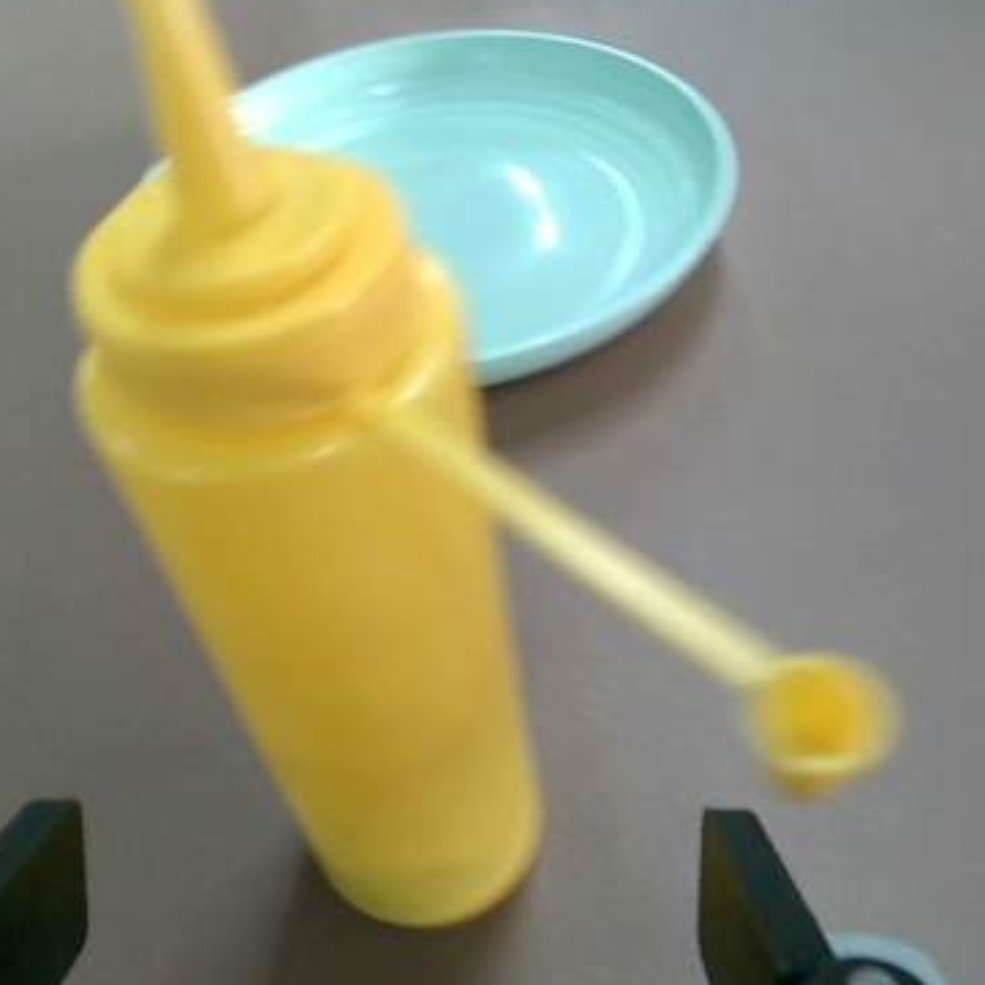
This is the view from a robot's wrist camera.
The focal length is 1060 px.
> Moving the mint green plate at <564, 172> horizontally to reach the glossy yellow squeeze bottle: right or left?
left
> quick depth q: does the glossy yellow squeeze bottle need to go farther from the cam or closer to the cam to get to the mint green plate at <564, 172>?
farther
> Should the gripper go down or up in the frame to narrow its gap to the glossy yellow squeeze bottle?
up
